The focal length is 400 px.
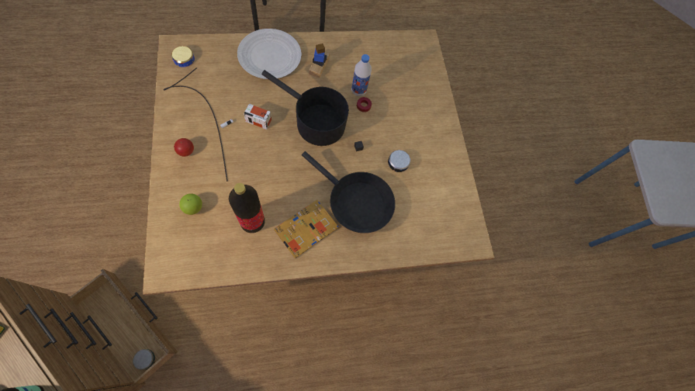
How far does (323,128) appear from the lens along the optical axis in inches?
63.10

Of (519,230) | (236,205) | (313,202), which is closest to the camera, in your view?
(236,205)

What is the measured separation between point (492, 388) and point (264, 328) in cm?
111.8

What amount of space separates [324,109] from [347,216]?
468mm

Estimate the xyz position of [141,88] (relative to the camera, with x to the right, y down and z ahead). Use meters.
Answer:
(-1.191, -0.617, 2.312)

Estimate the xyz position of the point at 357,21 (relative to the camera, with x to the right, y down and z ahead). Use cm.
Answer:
(7.0, -116.1, 266.5)

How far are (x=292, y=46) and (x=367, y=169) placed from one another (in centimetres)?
65.0

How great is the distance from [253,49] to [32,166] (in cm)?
137.2

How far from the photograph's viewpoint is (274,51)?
1.721 m

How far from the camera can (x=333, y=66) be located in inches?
68.00

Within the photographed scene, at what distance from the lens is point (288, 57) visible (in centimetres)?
171.7

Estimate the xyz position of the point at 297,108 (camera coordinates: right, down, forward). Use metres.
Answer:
(-0.191, -0.334, 1.529)

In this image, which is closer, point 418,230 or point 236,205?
point 236,205

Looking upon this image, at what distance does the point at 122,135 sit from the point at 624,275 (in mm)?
2841

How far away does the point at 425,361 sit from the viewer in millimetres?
1912

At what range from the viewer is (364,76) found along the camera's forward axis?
156.4 centimetres

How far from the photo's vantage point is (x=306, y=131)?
59.20 inches

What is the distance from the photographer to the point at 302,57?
1.729 metres

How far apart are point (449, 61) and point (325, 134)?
4.907ft

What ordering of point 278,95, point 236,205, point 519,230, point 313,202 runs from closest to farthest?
point 236,205, point 313,202, point 278,95, point 519,230

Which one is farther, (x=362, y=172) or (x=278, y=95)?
(x=278, y=95)

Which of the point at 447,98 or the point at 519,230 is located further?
the point at 519,230

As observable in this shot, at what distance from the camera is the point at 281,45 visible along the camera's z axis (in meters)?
1.736
